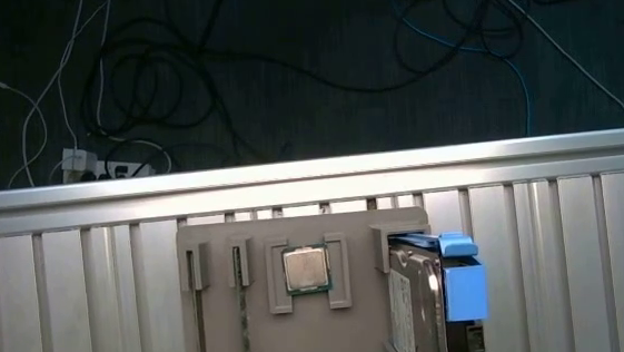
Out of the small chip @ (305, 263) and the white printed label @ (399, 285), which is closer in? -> The white printed label.
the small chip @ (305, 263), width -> 3.3 cm.
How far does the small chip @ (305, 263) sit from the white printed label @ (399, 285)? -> 8.4 cm.
